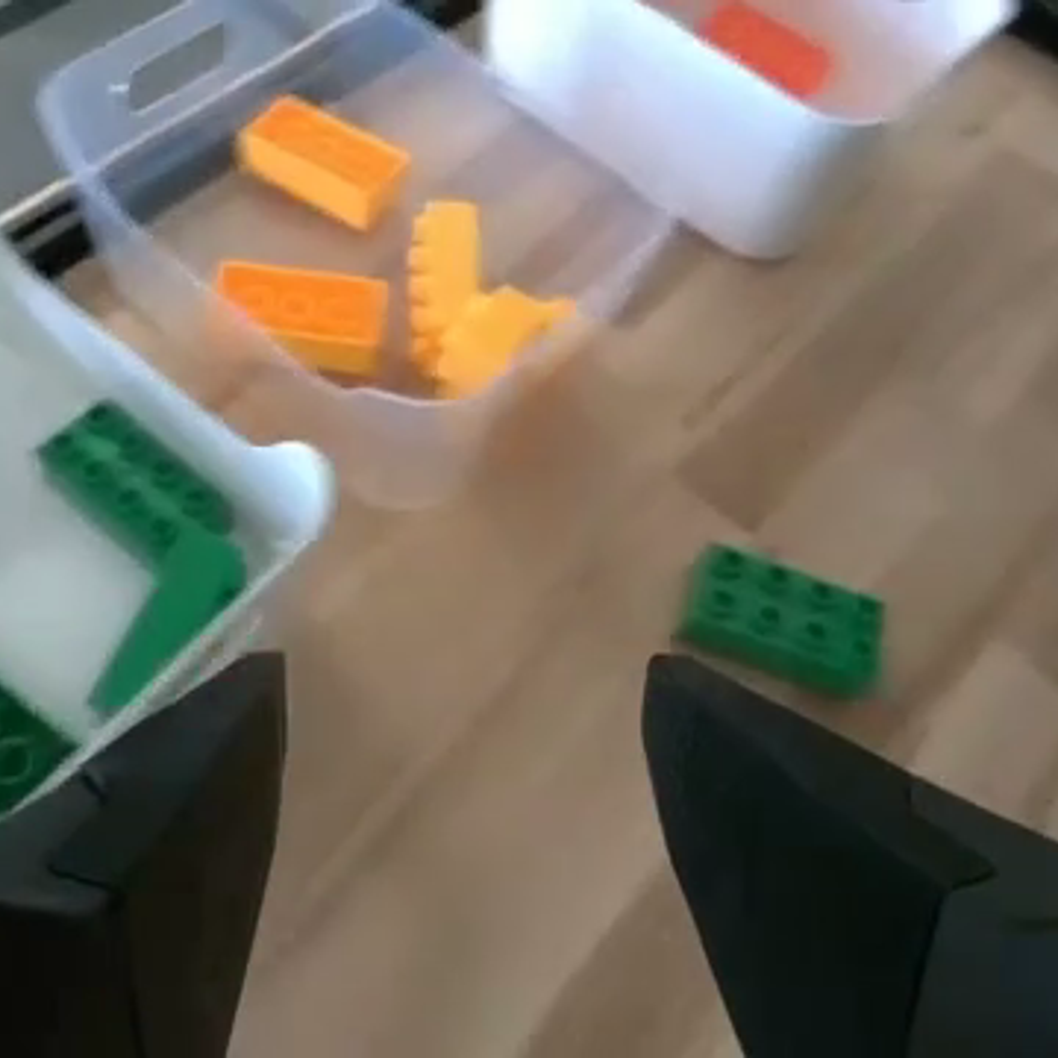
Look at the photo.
In top-left-origin pixel coordinates, is the y of the orange block at (x=307, y=151) minus the y of the green block at (x=777, y=618) positive or negative?
Negative

Which of the green block at (x=777, y=618) or the orange block at (x=307, y=151) would come nearer the other if slid rightward in the camera's view?
The orange block

To keep the green block at (x=777, y=618) from colliding with the orange block at (x=307, y=151), which sideways direction in the image should it not be moved, right or left?
Left

